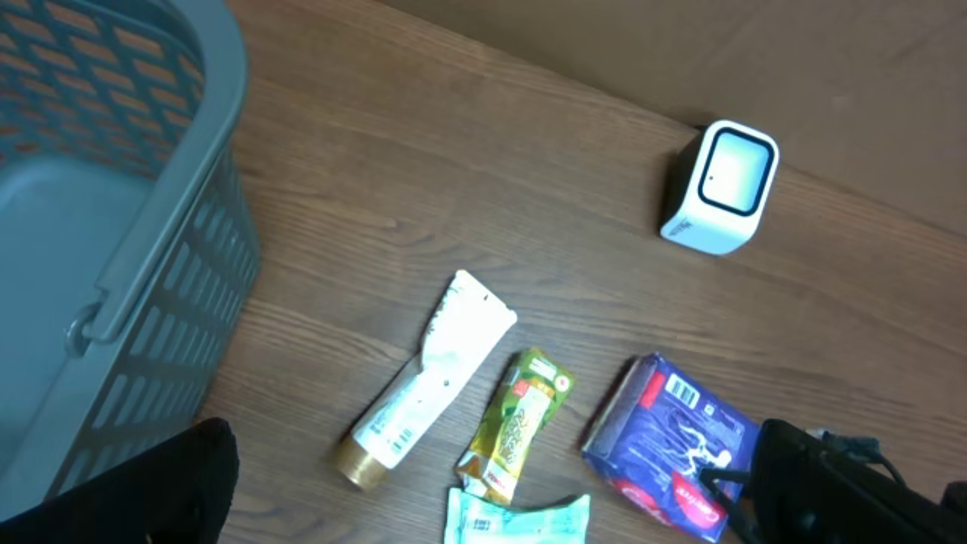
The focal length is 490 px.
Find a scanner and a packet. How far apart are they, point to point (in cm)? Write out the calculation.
Scanner: pixel (722, 185), depth ≈ 51.8 cm
Packet: pixel (674, 445), depth ≈ 44.5 cm
Difference across the image ≈ 26.2 cm
Depth difference = 51.8 − 44.5 = 7.3 cm
Total distance = √(difference across the image² + depth difference²) = √(26.2² + 7.3²) = 27.2 cm
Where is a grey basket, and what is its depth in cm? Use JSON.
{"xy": [105, 227], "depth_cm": 42.8}
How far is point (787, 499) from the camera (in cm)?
7.8
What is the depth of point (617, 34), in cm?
53.4
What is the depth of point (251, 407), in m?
0.438
